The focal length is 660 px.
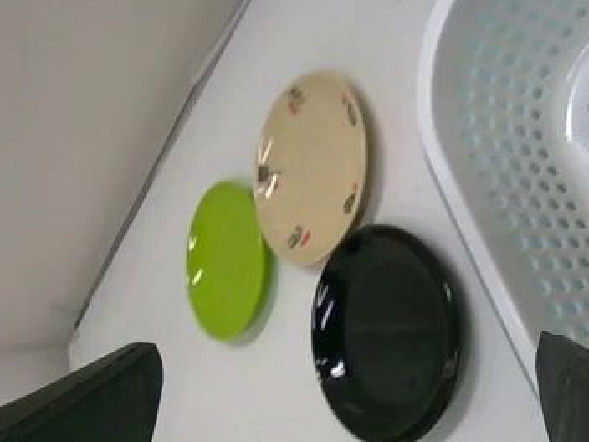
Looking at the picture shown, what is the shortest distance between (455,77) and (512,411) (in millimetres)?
189

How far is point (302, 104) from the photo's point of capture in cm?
54.8

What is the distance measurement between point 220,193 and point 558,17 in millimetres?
394

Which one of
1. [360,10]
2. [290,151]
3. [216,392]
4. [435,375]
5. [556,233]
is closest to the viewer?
[556,233]

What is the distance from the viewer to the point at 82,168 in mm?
828

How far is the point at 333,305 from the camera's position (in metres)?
0.49

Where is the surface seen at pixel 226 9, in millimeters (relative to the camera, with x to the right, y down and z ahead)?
(-66, -211, 689)

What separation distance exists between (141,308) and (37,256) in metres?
0.20

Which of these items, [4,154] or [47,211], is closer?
[4,154]

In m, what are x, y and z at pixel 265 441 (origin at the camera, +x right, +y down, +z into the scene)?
(-0.026, 0.194, 0.579)

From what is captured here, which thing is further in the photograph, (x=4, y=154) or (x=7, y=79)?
(x=4, y=154)

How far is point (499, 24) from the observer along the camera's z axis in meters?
0.31

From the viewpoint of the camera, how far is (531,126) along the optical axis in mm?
333

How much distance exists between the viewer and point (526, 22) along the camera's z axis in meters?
0.31

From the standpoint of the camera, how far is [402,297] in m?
0.43

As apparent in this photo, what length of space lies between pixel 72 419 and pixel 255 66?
55.2 cm

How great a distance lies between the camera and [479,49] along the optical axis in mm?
314

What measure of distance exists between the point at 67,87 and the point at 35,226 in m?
0.24

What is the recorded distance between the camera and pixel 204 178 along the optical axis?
70.6 centimetres

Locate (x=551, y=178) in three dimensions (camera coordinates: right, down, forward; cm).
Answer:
(12.9, -2.2, 32.3)

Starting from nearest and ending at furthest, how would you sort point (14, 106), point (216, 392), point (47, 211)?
1. point (216, 392)
2. point (14, 106)
3. point (47, 211)

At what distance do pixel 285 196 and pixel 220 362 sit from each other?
0.20 meters

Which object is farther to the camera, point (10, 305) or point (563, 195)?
point (10, 305)
